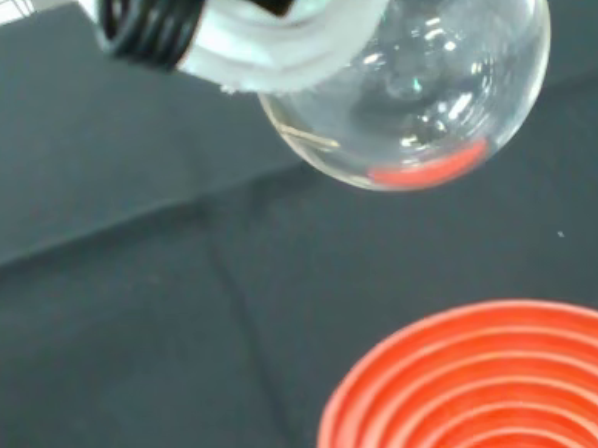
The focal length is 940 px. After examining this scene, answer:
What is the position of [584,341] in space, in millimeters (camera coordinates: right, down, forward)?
(80, 33, 261)

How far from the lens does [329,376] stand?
33.3 cm

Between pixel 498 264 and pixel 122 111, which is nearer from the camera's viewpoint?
pixel 498 264

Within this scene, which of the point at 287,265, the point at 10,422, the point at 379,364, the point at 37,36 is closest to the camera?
the point at 379,364

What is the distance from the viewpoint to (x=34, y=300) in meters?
0.408

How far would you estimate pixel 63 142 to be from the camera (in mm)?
528

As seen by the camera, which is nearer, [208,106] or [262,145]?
[262,145]

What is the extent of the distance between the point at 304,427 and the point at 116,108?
0.294m

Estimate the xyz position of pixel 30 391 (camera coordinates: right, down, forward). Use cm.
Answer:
(-10.2, 6.4, 35.9)

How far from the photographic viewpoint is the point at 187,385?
344 millimetres

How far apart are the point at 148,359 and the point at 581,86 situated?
0.829 ft

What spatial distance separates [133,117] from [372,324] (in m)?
0.243

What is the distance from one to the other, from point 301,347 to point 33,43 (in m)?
0.402

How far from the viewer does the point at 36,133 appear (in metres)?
0.547

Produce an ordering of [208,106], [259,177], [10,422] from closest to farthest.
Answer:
[10,422], [259,177], [208,106]

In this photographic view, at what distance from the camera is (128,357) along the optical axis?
14.34 inches

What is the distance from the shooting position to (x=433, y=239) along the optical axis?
38.7 cm

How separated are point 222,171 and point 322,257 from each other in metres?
0.097

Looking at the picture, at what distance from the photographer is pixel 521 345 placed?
0.269 metres

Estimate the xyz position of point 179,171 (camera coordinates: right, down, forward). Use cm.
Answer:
(-6.0, -2.6, 47.6)

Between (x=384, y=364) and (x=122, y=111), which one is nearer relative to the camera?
(x=384, y=364)

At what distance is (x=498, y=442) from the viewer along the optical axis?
0.876ft

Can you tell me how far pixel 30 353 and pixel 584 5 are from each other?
360 mm
